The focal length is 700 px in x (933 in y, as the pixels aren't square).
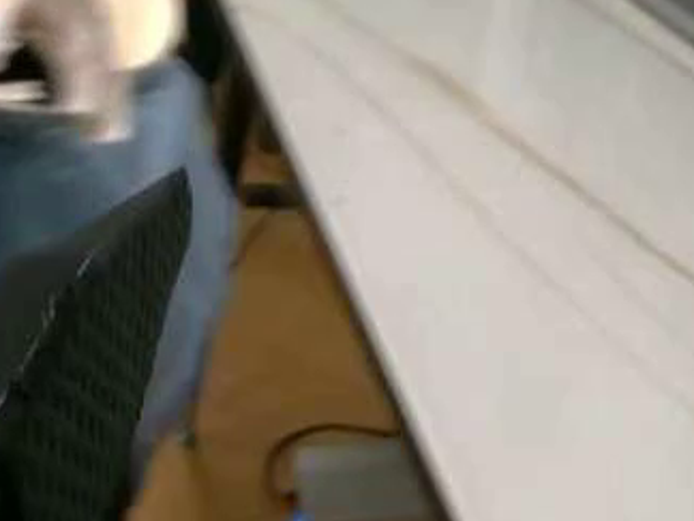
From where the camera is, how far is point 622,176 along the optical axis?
54.8cm

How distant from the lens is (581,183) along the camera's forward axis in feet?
1.75

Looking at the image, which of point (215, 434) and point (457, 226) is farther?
point (215, 434)

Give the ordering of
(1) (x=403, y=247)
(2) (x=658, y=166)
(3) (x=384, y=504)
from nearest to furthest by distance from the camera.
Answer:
(1) (x=403, y=247) → (2) (x=658, y=166) → (3) (x=384, y=504)

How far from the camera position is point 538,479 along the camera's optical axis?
33.4cm

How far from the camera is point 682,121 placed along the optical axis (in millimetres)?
638

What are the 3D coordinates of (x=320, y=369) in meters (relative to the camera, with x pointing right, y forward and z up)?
(-0.052, 1.521, -0.173)

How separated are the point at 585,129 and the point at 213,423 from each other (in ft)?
3.20

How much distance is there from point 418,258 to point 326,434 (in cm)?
99.5

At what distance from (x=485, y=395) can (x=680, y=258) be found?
0.679 feet

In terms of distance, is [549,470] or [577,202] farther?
[577,202]

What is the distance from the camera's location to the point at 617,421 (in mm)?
364

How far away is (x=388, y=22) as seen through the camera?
2.363ft

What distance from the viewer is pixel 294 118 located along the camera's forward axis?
0.55 m

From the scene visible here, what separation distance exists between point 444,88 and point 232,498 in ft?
2.79

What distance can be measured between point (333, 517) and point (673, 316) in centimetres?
89.0

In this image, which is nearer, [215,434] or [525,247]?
[525,247]

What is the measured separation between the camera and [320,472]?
129.4cm

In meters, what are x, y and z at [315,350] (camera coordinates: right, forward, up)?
(-0.062, 1.559, -0.145)

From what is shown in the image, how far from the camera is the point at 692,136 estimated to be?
0.62 meters

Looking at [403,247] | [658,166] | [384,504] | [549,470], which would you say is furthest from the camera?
[384,504]

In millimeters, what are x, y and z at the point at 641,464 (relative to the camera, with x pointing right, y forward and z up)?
(151, 346, -78)

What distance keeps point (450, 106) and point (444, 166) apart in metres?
0.09
